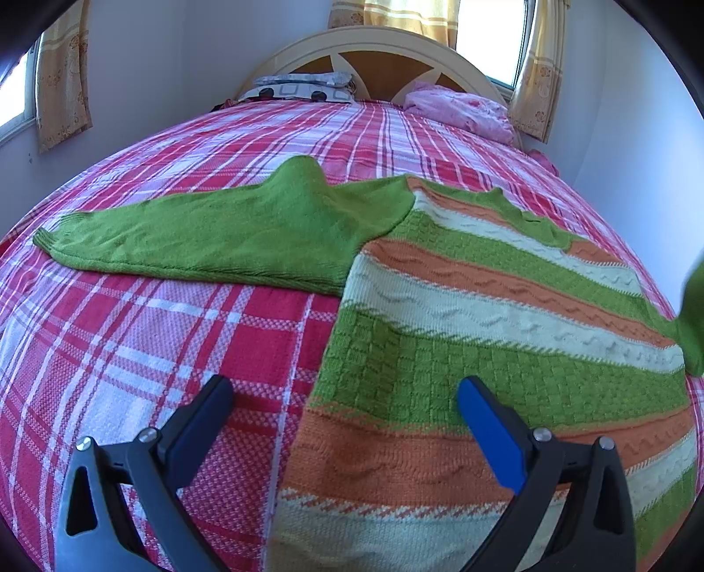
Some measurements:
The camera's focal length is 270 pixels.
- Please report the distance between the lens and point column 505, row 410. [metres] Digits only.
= 0.078
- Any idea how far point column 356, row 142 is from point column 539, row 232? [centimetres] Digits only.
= 33.4
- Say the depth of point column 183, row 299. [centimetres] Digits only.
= 14.1
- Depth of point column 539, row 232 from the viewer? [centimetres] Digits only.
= 25.3
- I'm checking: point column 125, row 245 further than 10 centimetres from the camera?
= yes
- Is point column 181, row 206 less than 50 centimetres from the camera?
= yes
